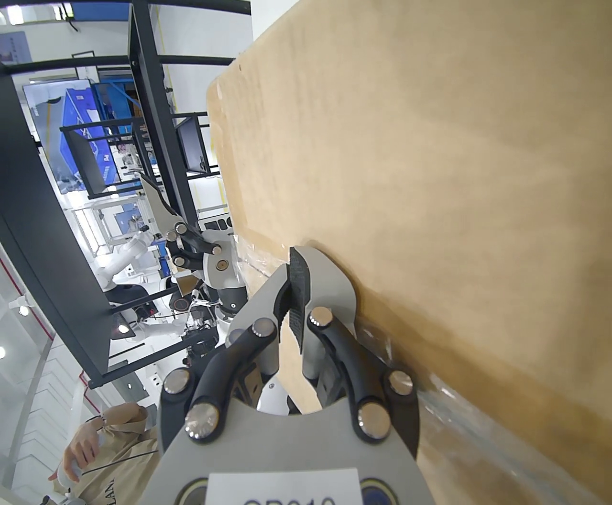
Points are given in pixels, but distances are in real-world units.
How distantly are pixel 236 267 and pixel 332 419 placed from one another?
0.597 ft

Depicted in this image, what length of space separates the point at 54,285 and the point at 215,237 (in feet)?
1.727

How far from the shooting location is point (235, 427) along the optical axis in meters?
0.061

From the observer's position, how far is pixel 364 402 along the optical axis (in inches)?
2.48

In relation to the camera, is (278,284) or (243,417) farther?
(278,284)

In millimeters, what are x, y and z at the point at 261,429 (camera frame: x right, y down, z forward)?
(-10, 48, 61)

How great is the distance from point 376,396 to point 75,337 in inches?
27.04

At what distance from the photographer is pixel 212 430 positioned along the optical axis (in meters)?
0.058

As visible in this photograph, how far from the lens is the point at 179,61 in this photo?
0.591 metres

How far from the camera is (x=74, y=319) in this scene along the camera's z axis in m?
0.510

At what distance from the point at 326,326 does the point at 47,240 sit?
0.729 meters

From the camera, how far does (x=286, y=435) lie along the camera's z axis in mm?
60

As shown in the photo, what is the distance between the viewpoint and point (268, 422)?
0.204ft

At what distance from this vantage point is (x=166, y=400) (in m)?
0.064

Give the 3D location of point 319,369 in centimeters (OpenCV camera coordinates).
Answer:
(0.7, 4.5, 8.7)

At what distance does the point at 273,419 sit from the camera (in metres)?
0.063

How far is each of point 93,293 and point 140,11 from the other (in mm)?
735

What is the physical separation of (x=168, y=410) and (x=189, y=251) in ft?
0.554

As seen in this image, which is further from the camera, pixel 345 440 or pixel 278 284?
pixel 278 284

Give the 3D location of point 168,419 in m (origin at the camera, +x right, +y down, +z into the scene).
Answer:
(-0.036, 0.047, 0.062)
